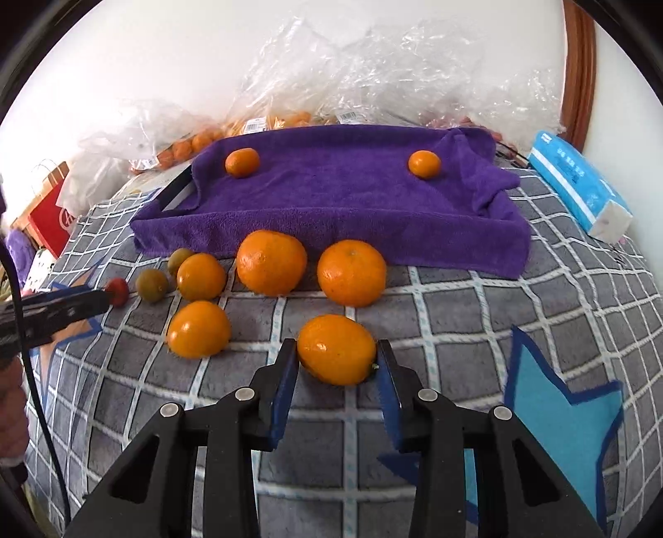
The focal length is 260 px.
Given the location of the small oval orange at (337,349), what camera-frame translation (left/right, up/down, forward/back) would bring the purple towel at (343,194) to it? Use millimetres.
Left 6mm, down 107mm, back 119mm
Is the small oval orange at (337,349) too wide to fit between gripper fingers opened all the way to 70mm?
No
